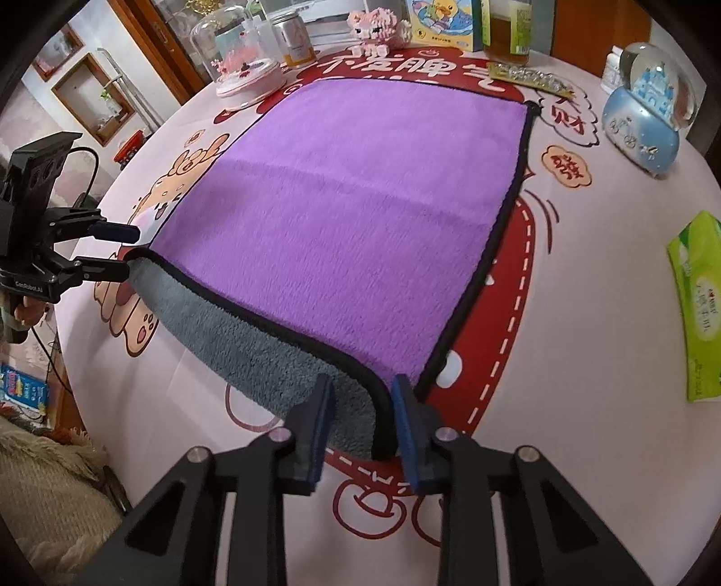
Check which of the surface at 165,398 and the surface at 302,90 is farther from the camera.
The surface at 302,90
I'd like the distance from the camera to the surface at 405,106. Report lengths in cm. Round it. Don't use digits.
Twenty-one centimetres
Pick the farther one: the surface at 552,195 or the surface at 577,431.
The surface at 552,195
How much distance separates the camera from the surface at 594,239, in cm? Round it. Don't use digits.
Fourteen centimetres
At what distance from the camera does the surface at 564,384 appear, in cm? Round it. Don't use digits.
Twelve centimetres
Say how far the surface at 577,431 is from the surface at 552,195. Report lengths in cm. Round it. Don't use digits.
Sixteen centimetres
